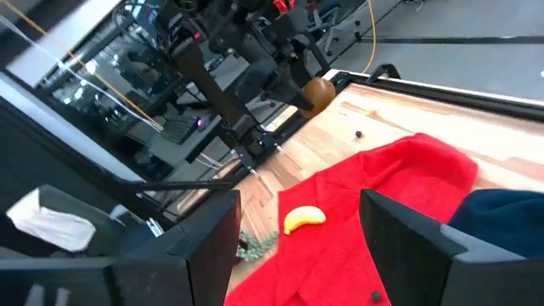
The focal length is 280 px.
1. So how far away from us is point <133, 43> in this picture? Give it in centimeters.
319.5 centimeters
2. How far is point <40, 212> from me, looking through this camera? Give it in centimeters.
157.0 centimeters
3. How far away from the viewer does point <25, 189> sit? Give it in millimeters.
2475 millimeters
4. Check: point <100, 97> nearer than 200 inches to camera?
yes
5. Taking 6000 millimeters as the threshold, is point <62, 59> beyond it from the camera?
no
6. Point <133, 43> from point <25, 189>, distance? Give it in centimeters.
187.1 centimeters
